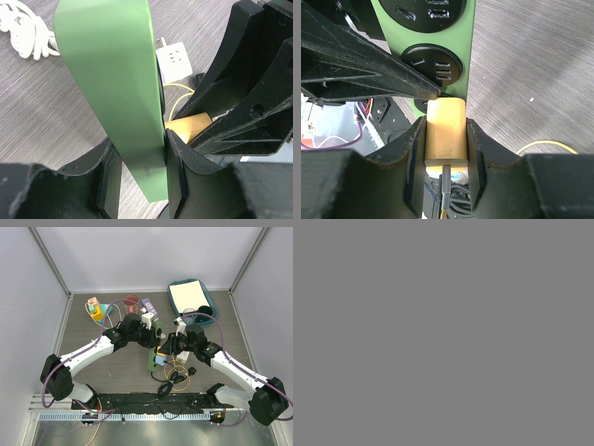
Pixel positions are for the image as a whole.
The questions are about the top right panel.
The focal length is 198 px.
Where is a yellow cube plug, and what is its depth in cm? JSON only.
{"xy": [446, 136], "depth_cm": 12.1}
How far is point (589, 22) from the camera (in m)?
0.224
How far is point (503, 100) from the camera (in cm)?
28.8
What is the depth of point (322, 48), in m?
0.086
